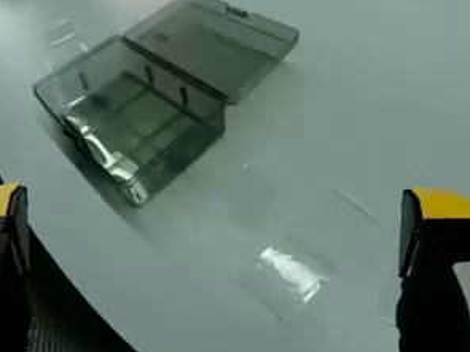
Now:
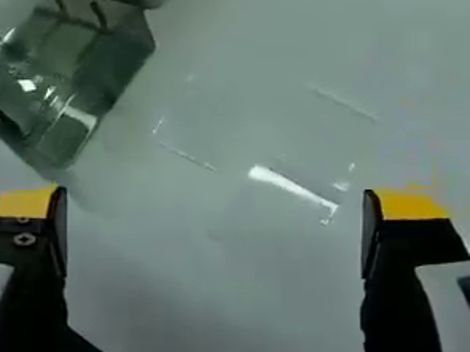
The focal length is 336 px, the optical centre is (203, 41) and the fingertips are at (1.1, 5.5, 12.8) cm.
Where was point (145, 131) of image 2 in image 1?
[206, 196]
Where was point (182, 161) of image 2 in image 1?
[231, 223]
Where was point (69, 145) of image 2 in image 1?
[144, 193]
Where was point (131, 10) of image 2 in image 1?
[214, 103]
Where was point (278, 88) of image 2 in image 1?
[312, 184]
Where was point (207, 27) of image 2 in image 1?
[268, 126]
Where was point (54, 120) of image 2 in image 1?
[137, 172]
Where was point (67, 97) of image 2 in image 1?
[151, 159]
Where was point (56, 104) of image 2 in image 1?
[139, 160]
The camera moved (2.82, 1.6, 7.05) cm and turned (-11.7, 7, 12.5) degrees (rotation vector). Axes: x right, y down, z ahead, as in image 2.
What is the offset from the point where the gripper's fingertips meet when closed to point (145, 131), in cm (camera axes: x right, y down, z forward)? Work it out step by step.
In image 1: (206, 196)
Lens distortion: too large to triangulate
Estimated depth ≈ 19.9 cm
Right of the camera ≈ -3.5 cm
Down from the camera ≈ 5.5 cm
Offset = (right, down, depth) - fingertips = (-3.5, 5.5, 19.9) - (1.1, 5.5, 12.8) = (-4.6, 0.0, 7.1) cm
Would closing now pinch that exact spot? no
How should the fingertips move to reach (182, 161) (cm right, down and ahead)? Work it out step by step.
In image 1: (231, 223)
Lens distortion: too large to triangulate
Estimated depth ≈ 18.3 cm
Right of the camera ≈ -1.2 cm
Down from the camera ≈ 6.9 cm
Offset = (right, down, depth) - fingertips = (-1.2, 6.9, 18.3) - (1.1, 5.5, 12.8) = (-2.3, 1.4, 5.5) cm
Would closing now pinch that exact spot? no
